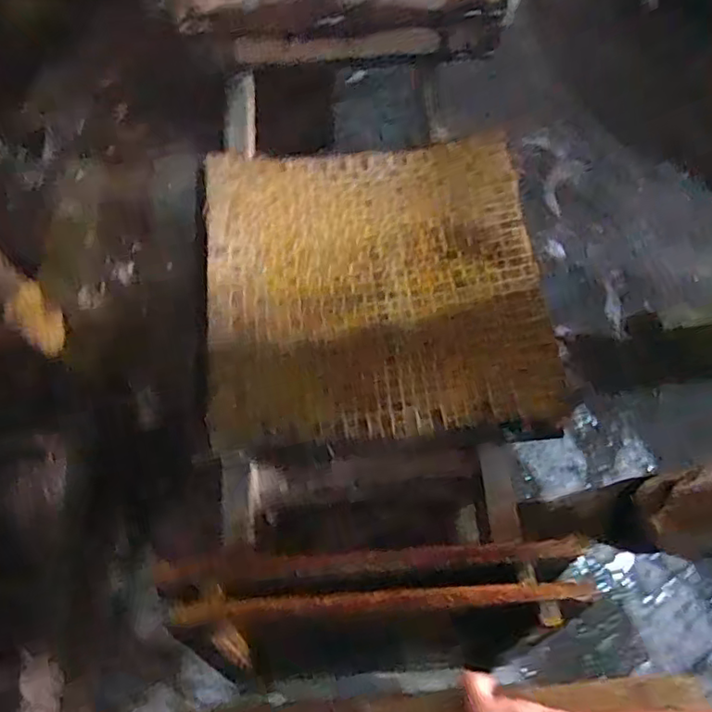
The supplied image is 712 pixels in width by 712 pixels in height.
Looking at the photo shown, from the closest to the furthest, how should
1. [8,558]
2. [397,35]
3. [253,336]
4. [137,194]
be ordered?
1. [253,336]
2. [8,558]
3. [397,35]
4. [137,194]

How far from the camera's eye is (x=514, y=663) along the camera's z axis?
1020mm

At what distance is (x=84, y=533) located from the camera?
3.425 ft

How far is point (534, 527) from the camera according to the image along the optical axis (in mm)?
1081

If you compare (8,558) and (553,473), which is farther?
(553,473)

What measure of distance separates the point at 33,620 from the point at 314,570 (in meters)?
0.588

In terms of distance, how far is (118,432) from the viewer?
3.547ft

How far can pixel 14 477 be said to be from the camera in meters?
0.977

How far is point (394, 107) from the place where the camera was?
1627 millimetres

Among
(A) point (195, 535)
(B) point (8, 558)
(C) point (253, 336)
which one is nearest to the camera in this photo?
(C) point (253, 336)

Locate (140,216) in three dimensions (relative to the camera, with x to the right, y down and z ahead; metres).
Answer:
(-0.547, -0.354, 1.482)

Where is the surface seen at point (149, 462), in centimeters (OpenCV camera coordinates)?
(-39.6, 20.3, 111.8)

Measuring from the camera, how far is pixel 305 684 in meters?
1.089

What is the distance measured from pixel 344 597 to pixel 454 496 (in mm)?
242

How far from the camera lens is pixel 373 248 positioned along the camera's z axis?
36.59 inches

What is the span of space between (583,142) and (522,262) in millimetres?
866

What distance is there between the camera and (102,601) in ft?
3.439

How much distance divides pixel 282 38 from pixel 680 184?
1000 millimetres

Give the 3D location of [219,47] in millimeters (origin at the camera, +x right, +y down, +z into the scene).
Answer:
(-244, -548, 1048)

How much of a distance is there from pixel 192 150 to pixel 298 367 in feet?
3.510

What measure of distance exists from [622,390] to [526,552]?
757 mm

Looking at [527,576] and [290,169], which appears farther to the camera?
[290,169]

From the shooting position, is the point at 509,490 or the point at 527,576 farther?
the point at 509,490
